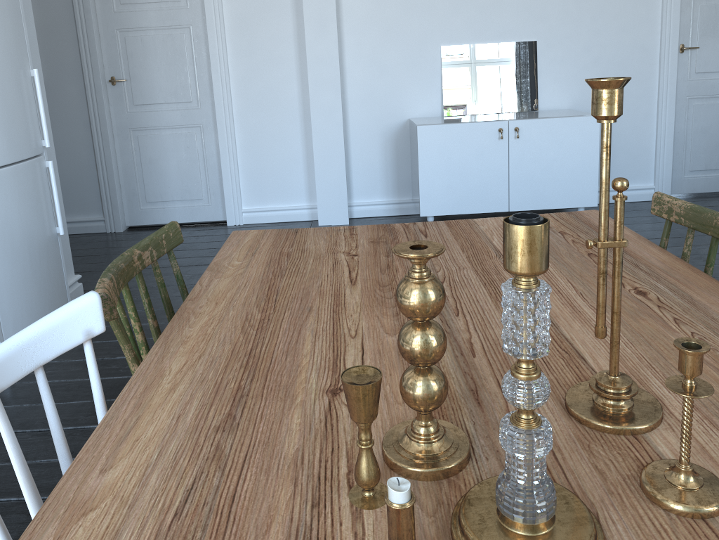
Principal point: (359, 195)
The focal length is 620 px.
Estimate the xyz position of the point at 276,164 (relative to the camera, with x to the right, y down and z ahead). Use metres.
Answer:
(-0.62, -0.23, 4.64)

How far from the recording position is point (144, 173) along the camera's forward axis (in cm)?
469

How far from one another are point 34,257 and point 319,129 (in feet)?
7.04

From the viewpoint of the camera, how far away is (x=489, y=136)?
407 cm

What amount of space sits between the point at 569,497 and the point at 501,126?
3.61m

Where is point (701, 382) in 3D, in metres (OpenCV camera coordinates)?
(0.33, 0.18, 0.60)

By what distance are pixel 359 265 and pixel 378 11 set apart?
3.39 metres

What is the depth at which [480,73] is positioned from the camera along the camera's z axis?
4.50 m

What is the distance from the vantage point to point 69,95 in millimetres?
4511

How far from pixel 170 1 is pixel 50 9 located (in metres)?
0.84

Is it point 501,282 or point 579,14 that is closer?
point 501,282

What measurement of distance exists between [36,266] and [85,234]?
6.65ft

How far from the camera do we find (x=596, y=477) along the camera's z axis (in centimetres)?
65

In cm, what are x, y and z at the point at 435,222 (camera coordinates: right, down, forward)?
(21, 7, 171)

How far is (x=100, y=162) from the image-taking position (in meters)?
4.59

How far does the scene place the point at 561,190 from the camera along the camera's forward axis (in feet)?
13.6

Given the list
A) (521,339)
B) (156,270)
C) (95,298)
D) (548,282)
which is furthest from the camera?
(156,270)

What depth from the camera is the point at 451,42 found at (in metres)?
4.48

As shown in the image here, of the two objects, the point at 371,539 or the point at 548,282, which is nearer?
the point at 371,539

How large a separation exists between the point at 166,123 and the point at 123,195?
65 cm

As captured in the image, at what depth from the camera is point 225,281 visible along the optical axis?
1.31 meters

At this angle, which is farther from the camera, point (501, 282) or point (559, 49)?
point (559, 49)

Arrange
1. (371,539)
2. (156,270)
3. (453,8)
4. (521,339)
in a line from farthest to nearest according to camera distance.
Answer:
(453,8) → (156,270) → (371,539) → (521,339)
